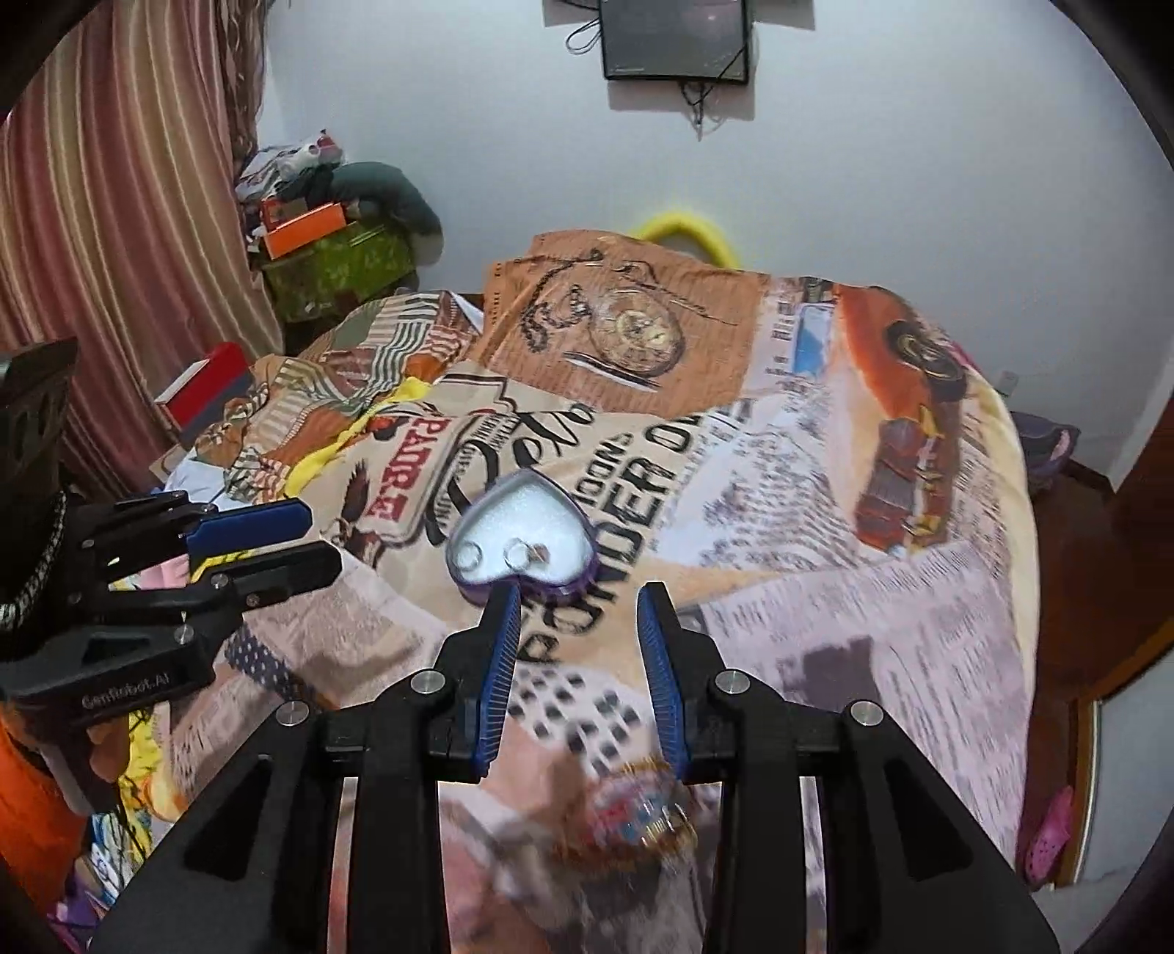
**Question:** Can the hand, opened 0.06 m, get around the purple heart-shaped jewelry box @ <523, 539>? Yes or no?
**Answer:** No

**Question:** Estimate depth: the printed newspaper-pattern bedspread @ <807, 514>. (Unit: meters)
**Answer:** Depth: 0.298 m.

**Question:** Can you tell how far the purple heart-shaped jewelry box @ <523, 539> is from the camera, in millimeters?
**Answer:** It's 307 mm away.

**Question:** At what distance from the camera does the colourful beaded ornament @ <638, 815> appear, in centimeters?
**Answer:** Estimated at 16.9 cm.

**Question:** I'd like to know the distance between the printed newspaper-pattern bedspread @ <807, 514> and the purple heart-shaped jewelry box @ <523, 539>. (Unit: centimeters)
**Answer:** Close to 20.5 cm.

